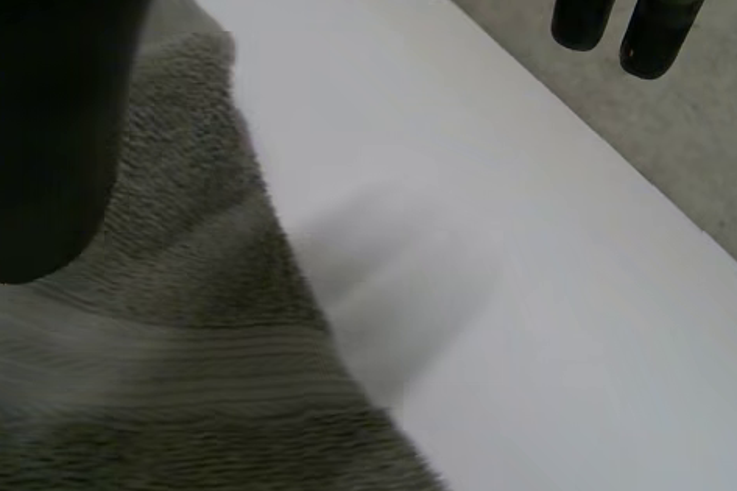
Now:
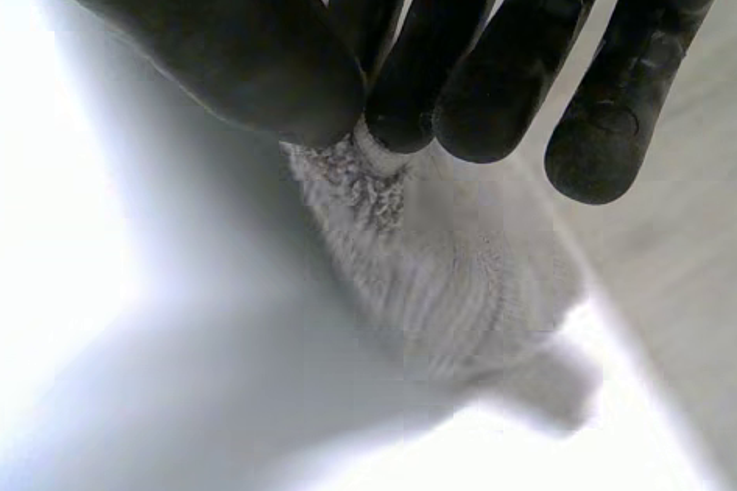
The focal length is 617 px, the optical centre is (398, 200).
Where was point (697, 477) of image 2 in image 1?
[711, 252]
